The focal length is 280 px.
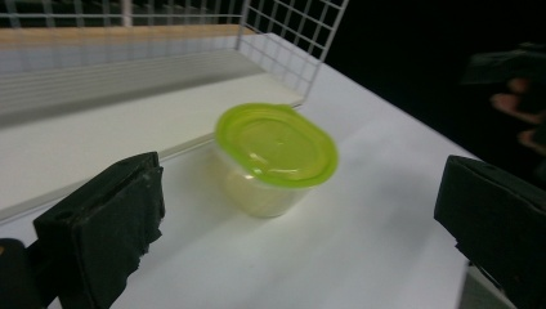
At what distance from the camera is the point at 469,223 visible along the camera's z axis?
0.08m

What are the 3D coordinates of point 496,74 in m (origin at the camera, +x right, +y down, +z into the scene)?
(0.185, -0.067, 0.230)

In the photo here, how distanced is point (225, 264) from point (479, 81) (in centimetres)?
25.6

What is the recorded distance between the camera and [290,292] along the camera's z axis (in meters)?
0.20

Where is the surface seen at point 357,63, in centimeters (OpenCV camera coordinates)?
(20.7, -22.4, 68.5)

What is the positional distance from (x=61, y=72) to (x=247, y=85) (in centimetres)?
21.1

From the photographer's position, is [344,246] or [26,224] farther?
[344,246]

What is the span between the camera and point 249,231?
23.4cm

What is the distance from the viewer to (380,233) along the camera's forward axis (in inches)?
10.92

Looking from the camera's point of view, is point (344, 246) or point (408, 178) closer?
point (344, 246)

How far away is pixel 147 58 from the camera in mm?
358

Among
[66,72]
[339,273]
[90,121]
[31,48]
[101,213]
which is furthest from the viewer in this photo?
[31,48]

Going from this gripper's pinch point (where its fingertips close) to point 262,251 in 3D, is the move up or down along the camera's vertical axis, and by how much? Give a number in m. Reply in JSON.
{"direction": "down", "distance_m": 0.070}

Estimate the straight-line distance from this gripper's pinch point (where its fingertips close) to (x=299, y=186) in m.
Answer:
0.09

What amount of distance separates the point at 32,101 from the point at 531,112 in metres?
0.43

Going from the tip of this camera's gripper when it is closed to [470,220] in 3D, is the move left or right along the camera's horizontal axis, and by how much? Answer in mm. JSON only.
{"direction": "right", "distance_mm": 45}

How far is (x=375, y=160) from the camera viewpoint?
14.73 inches

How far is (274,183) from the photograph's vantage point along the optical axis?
7.78 inches

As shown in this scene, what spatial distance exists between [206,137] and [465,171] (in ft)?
0.81

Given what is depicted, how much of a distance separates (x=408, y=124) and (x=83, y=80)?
0.48 metres

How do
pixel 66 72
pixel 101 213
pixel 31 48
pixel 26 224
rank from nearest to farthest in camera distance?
pixel 101 213 → pixel 26 224 → pixel 66 72 → pixel 31 48

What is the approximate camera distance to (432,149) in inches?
17.55

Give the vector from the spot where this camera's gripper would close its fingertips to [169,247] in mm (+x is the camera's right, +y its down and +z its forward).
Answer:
(-85, 60, 89)

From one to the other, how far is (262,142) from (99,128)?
0.15 metres

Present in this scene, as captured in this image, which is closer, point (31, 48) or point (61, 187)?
point (61, 187)

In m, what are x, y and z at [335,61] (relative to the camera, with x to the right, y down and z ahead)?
(0.162, -0.243, 0.724)

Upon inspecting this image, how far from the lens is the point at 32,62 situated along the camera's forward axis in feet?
0.97
